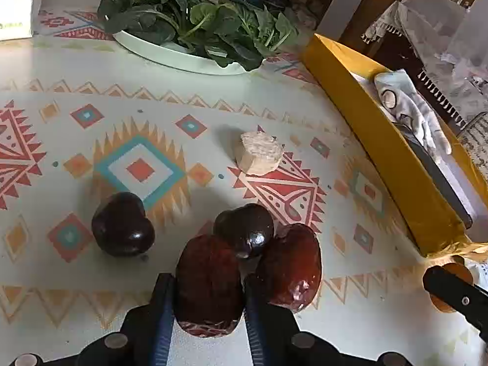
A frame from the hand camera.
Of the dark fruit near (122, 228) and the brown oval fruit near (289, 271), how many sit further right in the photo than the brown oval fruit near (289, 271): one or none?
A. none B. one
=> A. none
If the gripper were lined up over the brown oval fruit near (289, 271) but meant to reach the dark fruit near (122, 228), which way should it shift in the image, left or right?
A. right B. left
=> B. left
